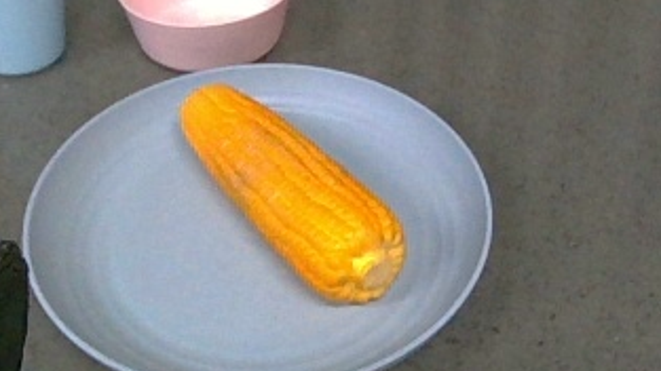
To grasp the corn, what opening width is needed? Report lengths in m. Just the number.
0.049
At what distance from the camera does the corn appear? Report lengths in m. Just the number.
0.392
